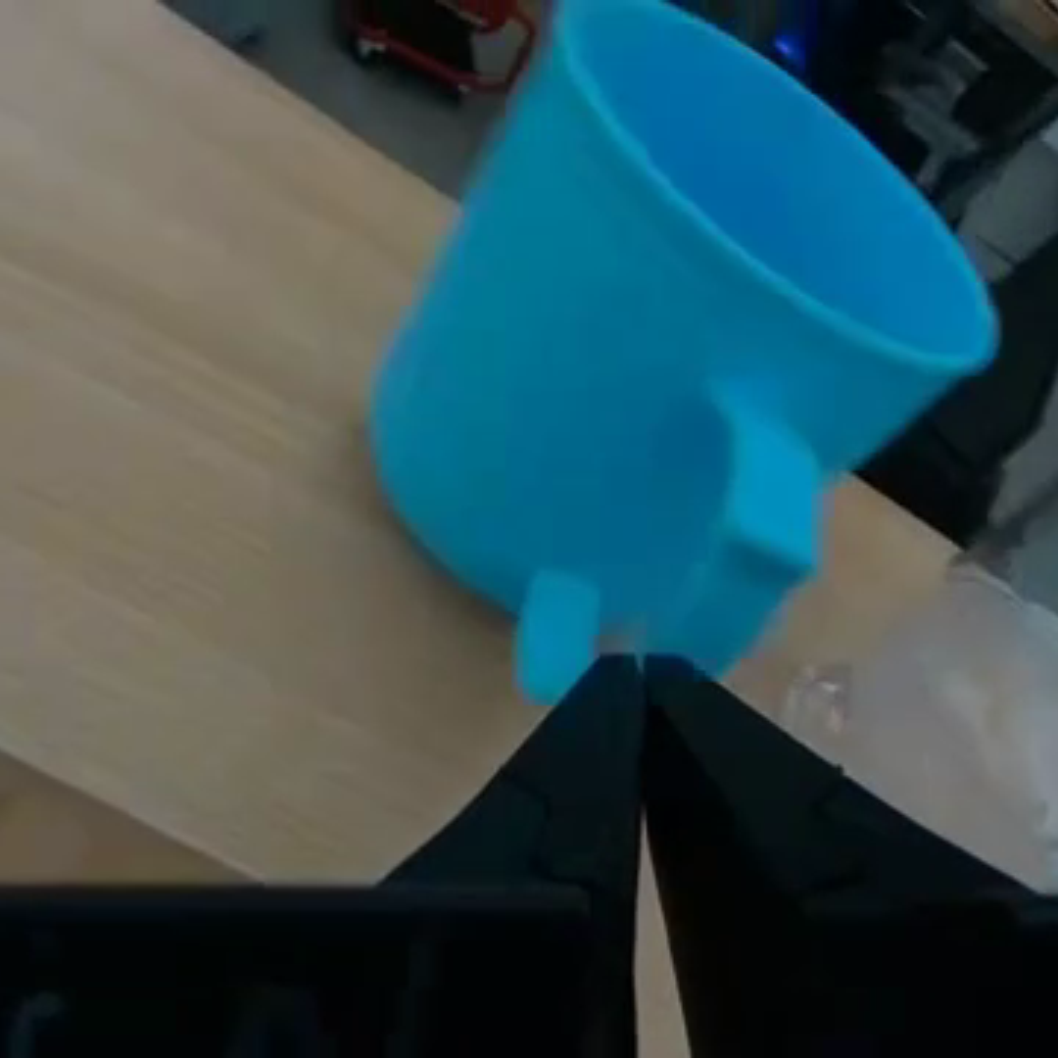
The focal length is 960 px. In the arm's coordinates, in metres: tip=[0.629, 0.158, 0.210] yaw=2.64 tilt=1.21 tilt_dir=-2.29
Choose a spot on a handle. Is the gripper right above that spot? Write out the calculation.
Handle: at (765, 553)
Where the gripper would land: (426, 916)
Error right in the picture ≈ 0.008 m
Error up in the picture ≈ 0.016 m
Picture right, in the arm's axes = (cos(yaw), sin(yaw)) = (cos(2.64), sin(2.64)) = (-0.877, 0.481)
Picture up, in the arm's axes = (-sin(yaw), cos(yaw)) = (-0.481, -0.877)
Move = error right · picture right + error up · picture up = 0.008 · (-0.877, 0.481) + 0.016 · (-0.481, -0.877) = (-0.015, -0.010) m
Goal = tip + move = (0.629, 0.158) + (-0.015, -0.010) = (0.614, 0.148) m
Length of the move = √((-0.015)² + (-0.010)²) = 0.018 m
Lined up (within 0.02 m)? 0.018 < 0.02, so yes
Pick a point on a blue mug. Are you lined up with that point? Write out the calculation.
Blue mug: at (700, 312)
Where the gripper would land: (426, 916)
Error right in the picture ≈ -0.004 m
Error up in the picture ≈ 0.046 m
Picture right, in the arm's axes = (cos(yaw), sin(yaw)) = (cos(2.64), sin(2.64)) = (-0.877, 0.481)
Picture up, in the arm's axes = (-sin(yaw), cos(yaw)) = (-0.481, -0.877)
Move = error right · picture right + error up · picture up = -0.004 · (-0.877, 0.481) + 0.046 · (-0.481, -0.877) = (-0.019, -0.042) m
Goal = tip + move = (0.629, 0.158) + (-0.019, -0.042) = (0.610, 0.116) m
Length of the move = √((-0.019)² + (-0.042)²) = 0.046 m
Lined up (within 0.02 m)? 0.046 ≥ 0.02, so no
